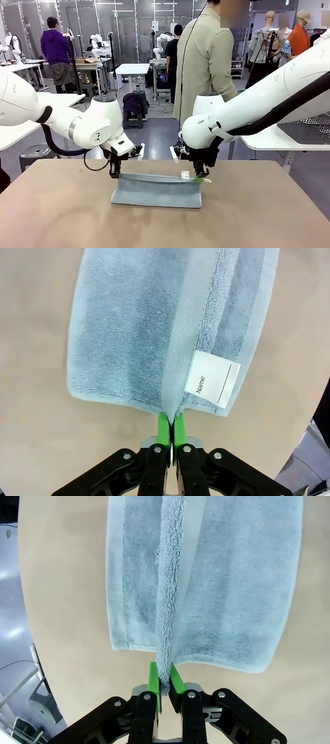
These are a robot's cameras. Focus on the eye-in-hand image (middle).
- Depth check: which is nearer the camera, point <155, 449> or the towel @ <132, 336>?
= point <155, 449>
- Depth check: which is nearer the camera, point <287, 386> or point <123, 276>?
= point <123, 276>
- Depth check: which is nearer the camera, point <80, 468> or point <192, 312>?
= point <192, 312>
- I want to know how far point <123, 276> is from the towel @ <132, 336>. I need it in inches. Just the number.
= 2.2
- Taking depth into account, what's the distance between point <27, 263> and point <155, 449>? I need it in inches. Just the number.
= 8.3
